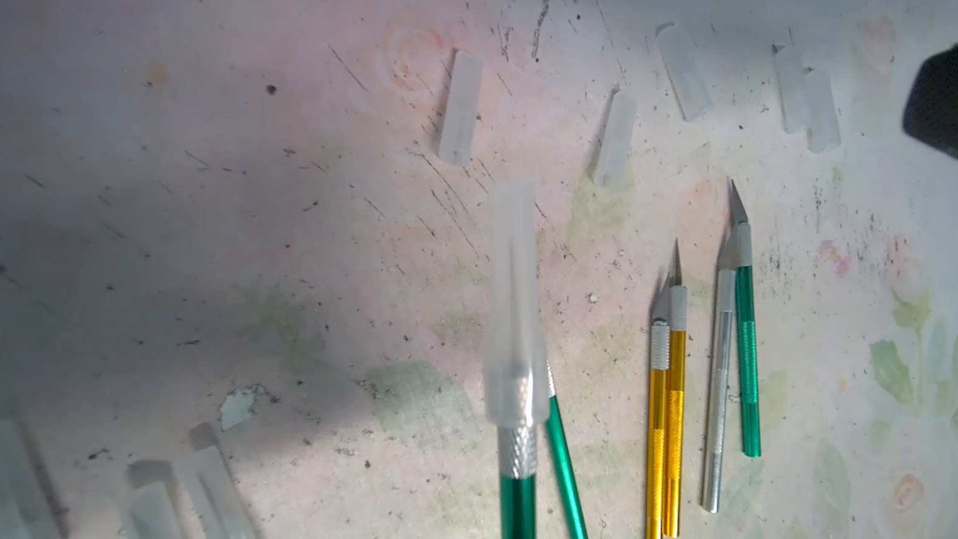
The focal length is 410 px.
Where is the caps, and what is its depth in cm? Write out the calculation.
Position in the image: (463, 109)
Endpoints: (452, 164), (470, 53)
Size in the image = √((470 − 452)² + (164 − 53)²) = 112 px
Actual size ≈ 4.3 cm
Distance from the camera = focal length × actual size ÷ size in the image = 410 × 4.3 ÷ 112 = 15.7 cm
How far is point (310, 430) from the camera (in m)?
0.149
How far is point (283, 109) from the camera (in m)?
0.144
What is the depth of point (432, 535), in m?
0.164
